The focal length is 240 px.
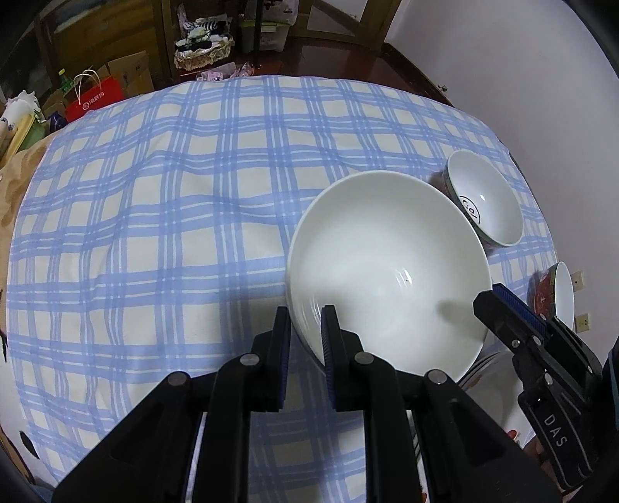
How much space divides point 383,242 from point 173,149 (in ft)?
0.679

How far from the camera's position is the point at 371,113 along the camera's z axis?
10.00 inches

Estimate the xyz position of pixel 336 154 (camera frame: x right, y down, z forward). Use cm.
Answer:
(3.0, -9.6, 22.0)

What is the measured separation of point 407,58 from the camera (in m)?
1.225

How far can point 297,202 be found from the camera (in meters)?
0.192

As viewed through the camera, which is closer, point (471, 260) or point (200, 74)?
point (471, 260)

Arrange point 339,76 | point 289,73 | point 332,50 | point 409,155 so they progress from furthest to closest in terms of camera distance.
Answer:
point 332,50 → point 339,76 → point 289,73 → point 409,155

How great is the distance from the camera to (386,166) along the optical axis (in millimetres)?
228

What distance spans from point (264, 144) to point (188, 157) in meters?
0.074

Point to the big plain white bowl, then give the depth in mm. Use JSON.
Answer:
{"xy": [387, 271], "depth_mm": 168}

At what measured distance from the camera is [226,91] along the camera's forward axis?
0.229 metres

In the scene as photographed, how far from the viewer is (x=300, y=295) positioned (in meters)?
0.127

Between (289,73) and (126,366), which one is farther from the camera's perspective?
(289,73)

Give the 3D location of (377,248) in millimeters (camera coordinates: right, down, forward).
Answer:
(50, -2, 165)

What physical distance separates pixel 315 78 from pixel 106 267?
0.329m

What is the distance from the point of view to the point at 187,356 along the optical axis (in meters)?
0.140

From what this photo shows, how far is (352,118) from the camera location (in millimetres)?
245

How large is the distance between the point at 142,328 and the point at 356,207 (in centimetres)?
17.2
